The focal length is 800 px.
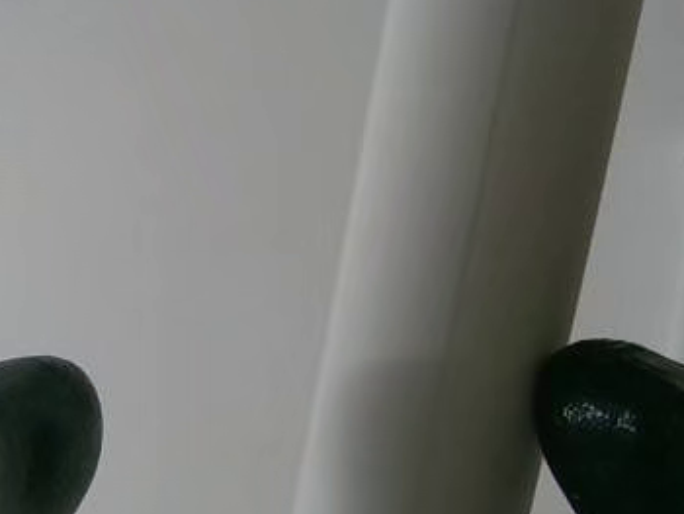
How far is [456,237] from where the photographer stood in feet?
0.305

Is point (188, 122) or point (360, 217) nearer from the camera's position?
point (360, 217)

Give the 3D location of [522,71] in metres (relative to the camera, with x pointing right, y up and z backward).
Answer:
(0.020, 0.021, -0.093)

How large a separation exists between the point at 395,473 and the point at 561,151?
42 mm

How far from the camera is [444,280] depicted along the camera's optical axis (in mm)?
93

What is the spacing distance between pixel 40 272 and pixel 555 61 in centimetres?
73.7

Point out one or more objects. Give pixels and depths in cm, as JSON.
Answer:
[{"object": "white leg", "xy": [454, 331], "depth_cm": 9.3}]

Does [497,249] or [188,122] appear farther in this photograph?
[188,122]

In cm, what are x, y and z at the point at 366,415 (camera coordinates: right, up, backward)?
(0.3, -1.9, -9.5)

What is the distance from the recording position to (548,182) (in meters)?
0.094

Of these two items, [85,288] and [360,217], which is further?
[85,288]

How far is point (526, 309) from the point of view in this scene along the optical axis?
0.312 ft

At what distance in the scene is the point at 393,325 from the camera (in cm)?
9.5

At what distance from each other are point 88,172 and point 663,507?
742 millimetres

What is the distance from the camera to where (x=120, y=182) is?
0.747m

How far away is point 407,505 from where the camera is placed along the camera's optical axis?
9.3 cm

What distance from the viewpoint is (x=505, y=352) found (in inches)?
3.73

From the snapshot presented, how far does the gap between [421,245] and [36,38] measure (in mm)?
806
